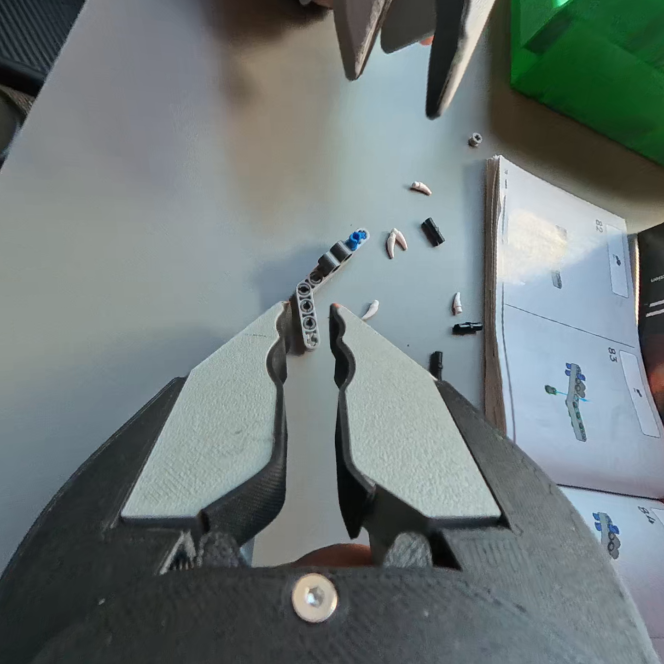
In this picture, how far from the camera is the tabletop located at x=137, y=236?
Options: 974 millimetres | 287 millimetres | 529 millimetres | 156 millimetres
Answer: 156 millimetres
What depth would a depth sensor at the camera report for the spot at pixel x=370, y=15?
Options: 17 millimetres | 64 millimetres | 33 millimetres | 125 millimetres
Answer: 125 millimetres
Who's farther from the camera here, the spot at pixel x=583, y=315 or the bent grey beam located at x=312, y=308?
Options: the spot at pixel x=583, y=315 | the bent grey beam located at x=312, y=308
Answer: the spot at pixel x=583, y=315
